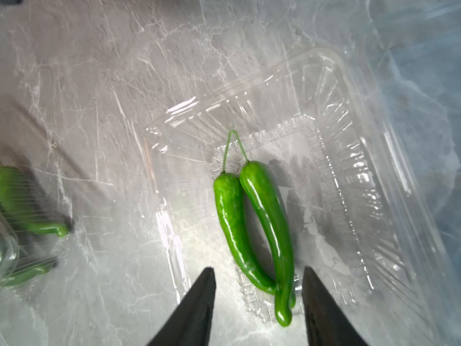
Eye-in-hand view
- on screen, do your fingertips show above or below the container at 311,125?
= Below.
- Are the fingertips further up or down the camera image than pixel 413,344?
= Up.
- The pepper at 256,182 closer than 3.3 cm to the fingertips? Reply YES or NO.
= NO.
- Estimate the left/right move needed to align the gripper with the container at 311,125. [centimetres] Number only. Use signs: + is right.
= 4.3
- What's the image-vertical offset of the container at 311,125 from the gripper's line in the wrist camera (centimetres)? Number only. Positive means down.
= -4.2
